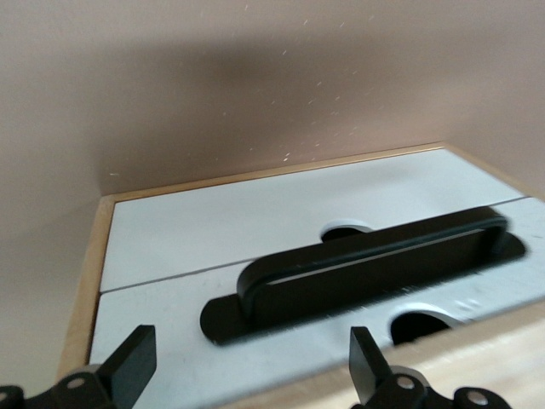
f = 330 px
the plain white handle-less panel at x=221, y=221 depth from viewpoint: 26.1 cm
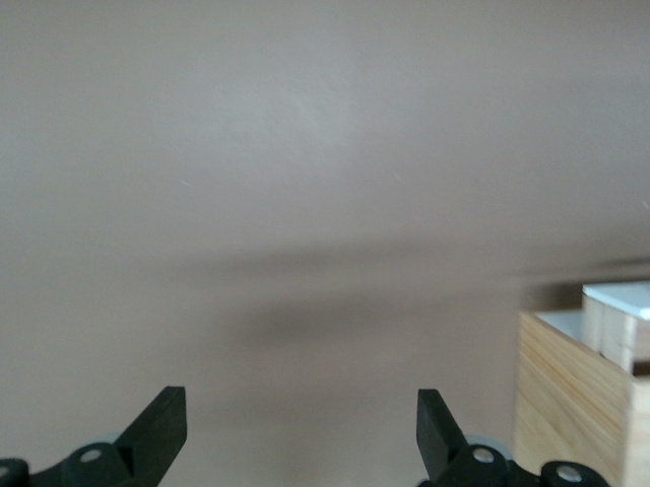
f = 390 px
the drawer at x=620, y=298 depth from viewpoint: 41.5 cm
